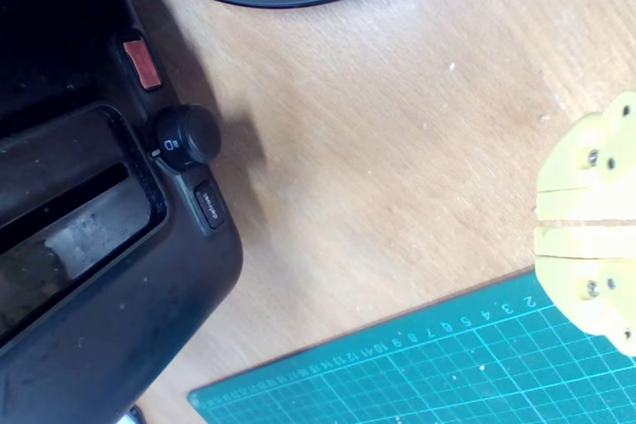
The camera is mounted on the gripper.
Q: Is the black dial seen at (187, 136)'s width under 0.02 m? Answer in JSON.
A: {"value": false}
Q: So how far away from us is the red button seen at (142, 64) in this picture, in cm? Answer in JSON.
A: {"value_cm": 30.5}
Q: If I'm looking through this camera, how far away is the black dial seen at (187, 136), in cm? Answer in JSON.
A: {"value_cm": 29.5}
